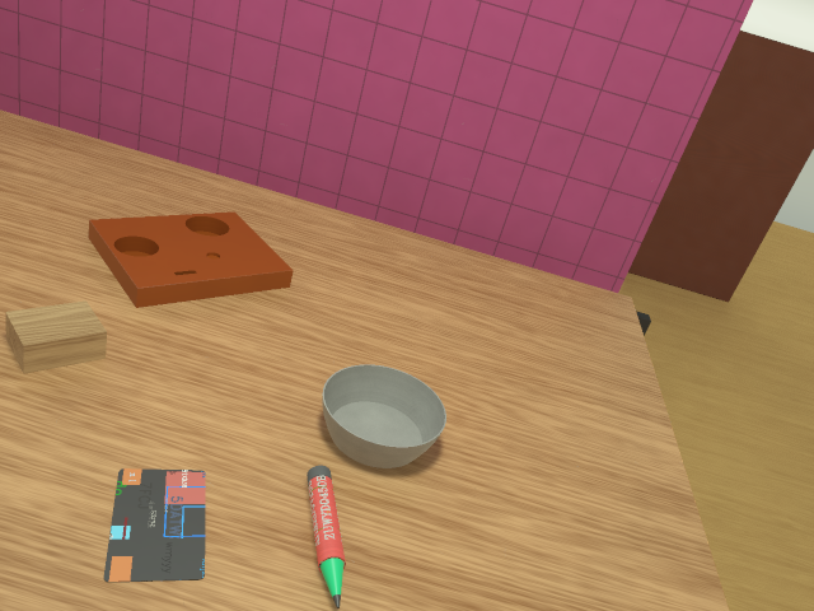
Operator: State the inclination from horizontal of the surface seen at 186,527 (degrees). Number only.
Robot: 0
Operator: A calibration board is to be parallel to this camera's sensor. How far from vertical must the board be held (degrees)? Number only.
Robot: 29
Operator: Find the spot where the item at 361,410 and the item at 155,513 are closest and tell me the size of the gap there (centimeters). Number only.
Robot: 9.2
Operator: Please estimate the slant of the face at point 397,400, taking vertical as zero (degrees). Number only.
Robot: 26
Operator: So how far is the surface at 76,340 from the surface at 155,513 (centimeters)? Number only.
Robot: 16.1
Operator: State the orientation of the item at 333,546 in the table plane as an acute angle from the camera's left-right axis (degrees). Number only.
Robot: 78
